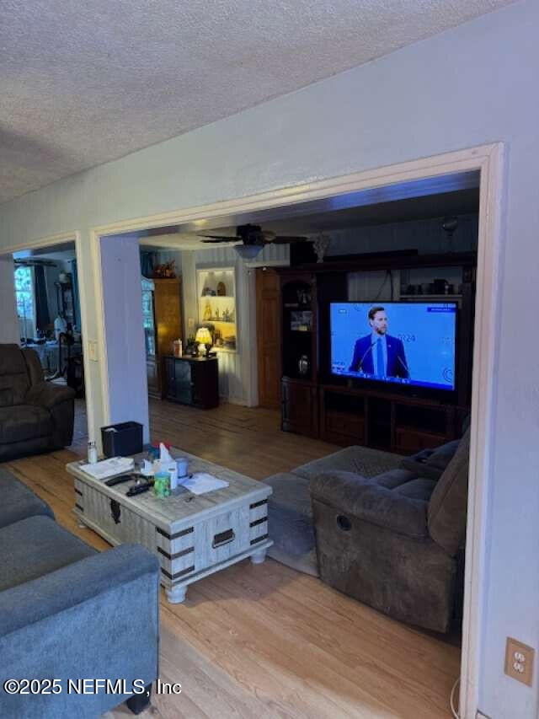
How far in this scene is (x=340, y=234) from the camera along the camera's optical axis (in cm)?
571

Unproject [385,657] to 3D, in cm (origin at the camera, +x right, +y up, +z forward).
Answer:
(50, -127, 218)

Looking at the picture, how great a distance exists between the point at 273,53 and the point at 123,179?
1.68m

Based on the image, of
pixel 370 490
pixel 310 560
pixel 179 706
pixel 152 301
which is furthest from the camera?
pixel 152 301

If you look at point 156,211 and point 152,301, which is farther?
point 152,301

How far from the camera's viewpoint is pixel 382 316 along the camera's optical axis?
482cm

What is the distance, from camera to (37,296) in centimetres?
1013

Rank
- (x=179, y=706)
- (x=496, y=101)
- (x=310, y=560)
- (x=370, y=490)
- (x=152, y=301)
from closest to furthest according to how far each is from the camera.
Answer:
(x=496, y=101), (x=179, y=706), (x=370, y=490), (x=310, y=560), (x=152, y=301)

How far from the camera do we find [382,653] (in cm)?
220

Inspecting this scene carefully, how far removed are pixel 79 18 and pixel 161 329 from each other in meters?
6.13

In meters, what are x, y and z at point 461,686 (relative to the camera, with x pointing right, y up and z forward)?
(0.69, -1.17, 1.83)

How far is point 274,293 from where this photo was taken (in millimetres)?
6766

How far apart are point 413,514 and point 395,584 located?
364mm

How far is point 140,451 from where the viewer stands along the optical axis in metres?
3.46

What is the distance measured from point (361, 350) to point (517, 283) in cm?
347

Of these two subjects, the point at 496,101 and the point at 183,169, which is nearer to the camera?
the point at 496,101

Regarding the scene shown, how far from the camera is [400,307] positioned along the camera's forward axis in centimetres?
466

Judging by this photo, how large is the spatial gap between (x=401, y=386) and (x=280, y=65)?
344 cm

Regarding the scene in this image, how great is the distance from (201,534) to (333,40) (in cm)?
221

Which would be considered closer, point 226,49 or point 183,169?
point 226,49

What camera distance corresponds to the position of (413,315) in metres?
4.57

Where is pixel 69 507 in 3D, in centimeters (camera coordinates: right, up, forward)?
(-143, -105, 364)

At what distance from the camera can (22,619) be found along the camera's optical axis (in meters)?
1.51
